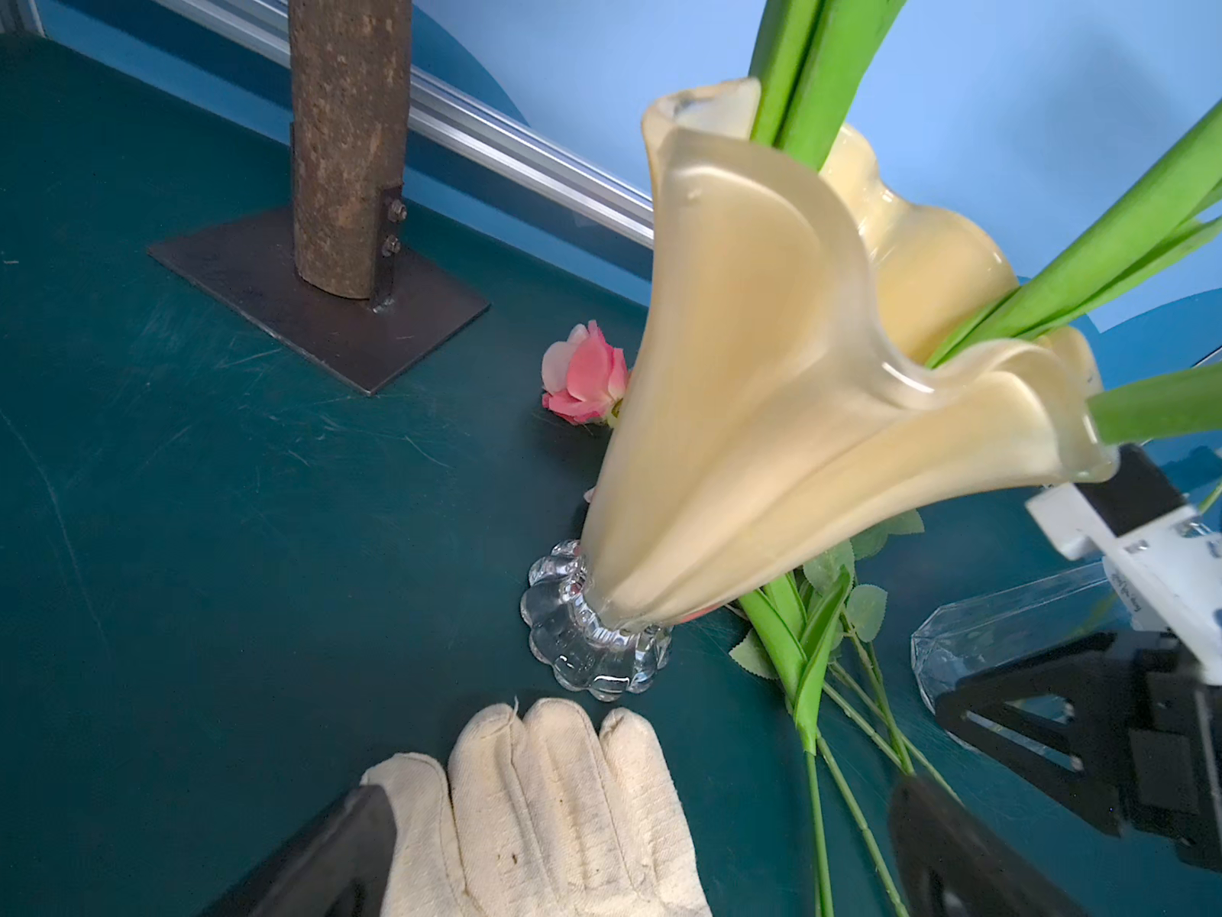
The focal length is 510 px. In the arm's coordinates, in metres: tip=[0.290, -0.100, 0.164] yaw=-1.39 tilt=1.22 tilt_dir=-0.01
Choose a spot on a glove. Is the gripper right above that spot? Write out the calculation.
Glove: at (559, 832)
Going straight down, the gripper lands at: (475, 871)
Gap right in the image: about 0.031 m
Gap up in the image: about 0.014 m
Image right, in the arm's axes = (cos(yaw), sin(yaw)) = (cos(-1.39), sin(-1.39)) = (0.180, -0.984)
Image up, in the arm's axes = (-sin(yaw), cos(yaw)) = (0.984, 0.180)
Move = gap right * image right + gap up * image up = 0.031 * (0.180, -0.984) + 0.014 * (0.984, 0.180) = (0.019, -0.028) m
Target = tip + move = (0.290, -0.100) + (0.019, -0.028) = (0.309, -0.128) m
Length of the move = sqrt(0.019^2 + (-0.028)^2) = 0.034 m
Lined up (within 0.02 m)? 0.034 >= 0.02, so no
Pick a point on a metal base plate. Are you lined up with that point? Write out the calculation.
Metal base plate: at (234, 259)
Going straight down, the gripper lands at: (475, 871)
Gap right in the image: about -0.197 m
Gap up in the image: about 0.272 m
Image right, in the arm's axes = (cos(yaw), sin(yaw)) = (cos(-1.39), sin(-1.39)) = (0.180, -0.984)
Image up, in the arm's axes = (-sin(yaw), cos(yaw)) = (0.984, 0.180)
Move = gap right * image right + gap up * image up = -0.197 * (0.180, -0.984) + 0.272 * (0.984, 0.180) = (0.232, 0.243) m
Target = tip + move = (0.290, -0.100) + (0.232, 0.243) = (0.522, 0.143) m
Length of the move = sqrt(0.232^2 + 0.243^2) = 0.336 m
Lined up (within 0.02 m)? 0.336 >= 0.02, so no
